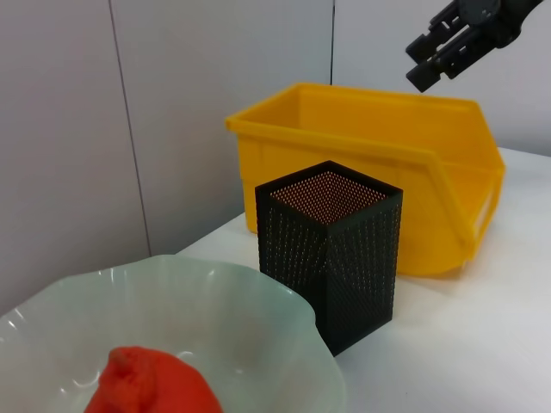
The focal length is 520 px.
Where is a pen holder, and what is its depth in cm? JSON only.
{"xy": [320, 249], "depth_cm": 32.0}
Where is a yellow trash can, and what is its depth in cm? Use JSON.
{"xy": [454, 201], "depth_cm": 38.6}
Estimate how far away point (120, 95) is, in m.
0.461
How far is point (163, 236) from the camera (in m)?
0.547
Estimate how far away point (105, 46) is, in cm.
43.7
